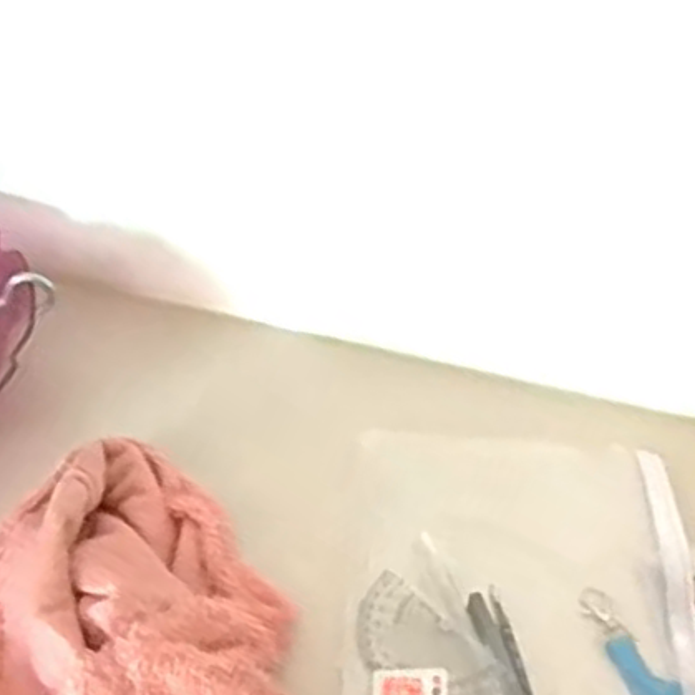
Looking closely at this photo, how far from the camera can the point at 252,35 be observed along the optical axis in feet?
5.17

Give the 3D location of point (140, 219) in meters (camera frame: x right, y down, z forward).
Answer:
(-0.328, -0.194, 1.704)

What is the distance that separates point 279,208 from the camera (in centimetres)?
176.6

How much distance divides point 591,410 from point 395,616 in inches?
7.89

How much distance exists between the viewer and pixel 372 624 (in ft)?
1.70

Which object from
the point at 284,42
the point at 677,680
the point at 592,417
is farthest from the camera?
the point at 284,42

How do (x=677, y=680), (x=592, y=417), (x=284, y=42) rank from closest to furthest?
1. (x=677, y=680)
2. (x=592, y=417)
3. (x=284, y=42)

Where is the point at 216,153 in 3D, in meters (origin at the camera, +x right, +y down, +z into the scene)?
(-0.199, -0.286, 1.655)

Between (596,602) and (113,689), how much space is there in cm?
24.9

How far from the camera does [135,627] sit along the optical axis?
463 millimetres

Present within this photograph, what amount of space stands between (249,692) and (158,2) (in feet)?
4.09

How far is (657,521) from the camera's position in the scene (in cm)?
55.6

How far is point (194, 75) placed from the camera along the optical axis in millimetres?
1653

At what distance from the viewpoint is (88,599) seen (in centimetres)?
48.8

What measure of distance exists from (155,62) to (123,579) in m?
1.33

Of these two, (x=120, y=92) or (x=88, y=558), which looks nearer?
(x=88, y=558)

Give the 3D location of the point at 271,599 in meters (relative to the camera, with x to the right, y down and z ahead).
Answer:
(-0.038, 0.126, 0.510)

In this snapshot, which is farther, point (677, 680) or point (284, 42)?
point (284, 42)

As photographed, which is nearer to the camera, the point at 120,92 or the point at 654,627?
the point at 654,627

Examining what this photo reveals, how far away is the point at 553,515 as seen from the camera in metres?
0.58

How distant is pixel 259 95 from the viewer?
162.8 cm

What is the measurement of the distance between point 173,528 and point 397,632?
0.429 ft

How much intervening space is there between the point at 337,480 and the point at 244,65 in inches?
43.67
